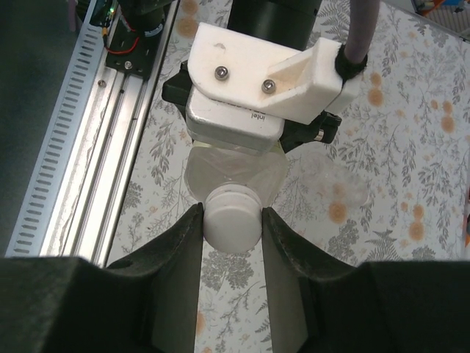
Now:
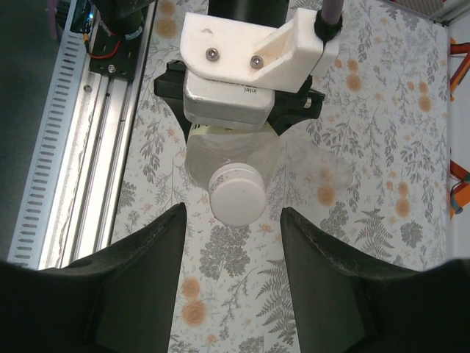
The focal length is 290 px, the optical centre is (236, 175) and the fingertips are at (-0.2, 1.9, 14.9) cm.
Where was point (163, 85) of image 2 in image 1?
[172, 91]
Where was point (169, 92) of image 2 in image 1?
[177, 98]
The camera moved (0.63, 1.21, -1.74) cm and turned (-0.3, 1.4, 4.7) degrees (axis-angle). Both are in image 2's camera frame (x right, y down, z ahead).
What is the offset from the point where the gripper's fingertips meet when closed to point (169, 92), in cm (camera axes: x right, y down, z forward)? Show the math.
Match in image 1: (177, 98)
Lens distortion: small
Corrected for the turn = (177, 98) rotated by (0.3, -1.4, -4.7) degrees = (163, 101)
Shift in y = 101 - 92 = 9 px, too small to triangulate
Estimated depth ≈ 18.8 cm
Right of the camera = (x - centre x) × depth / focal length = (169 - 236) × 18.8 / 290 = -4.3 cm
Down from the camera = (y - centre y) × depth / focal length = (92 - 175) × 18.8 / 290 = -5.4 cm
Offset = (right, down, depth) - fingertips = (-4.3, -5.4, 18.8) - (-0.2, 1.9, 14.9) = (-4.1, -7.3, 3.9) cm
Is that point where the fingertips would close? no
